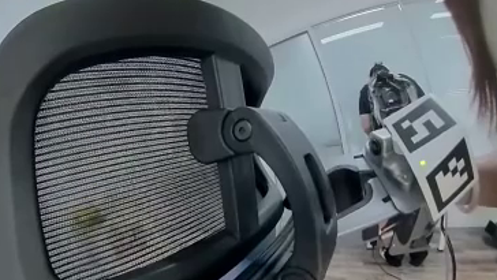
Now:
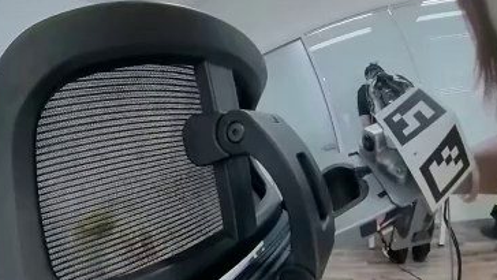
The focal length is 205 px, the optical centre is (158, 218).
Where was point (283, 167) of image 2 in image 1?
moved
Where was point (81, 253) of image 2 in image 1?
moved
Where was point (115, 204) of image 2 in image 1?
moved
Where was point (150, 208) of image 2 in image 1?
moved
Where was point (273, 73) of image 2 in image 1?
[279, 68]
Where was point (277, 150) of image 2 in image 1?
moved
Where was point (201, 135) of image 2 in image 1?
moved
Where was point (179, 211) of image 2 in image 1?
moved
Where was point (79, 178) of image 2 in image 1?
moved
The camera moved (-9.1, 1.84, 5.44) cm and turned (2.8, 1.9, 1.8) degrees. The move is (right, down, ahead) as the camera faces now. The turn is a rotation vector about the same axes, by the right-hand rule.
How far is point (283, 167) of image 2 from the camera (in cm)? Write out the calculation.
In image 1: it moved, so can't triangulate
Depth ≈ 9.9 cm
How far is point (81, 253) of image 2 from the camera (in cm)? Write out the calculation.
In image 1: it moved, so can't triangulate
Depth ≈ 9.9 cm
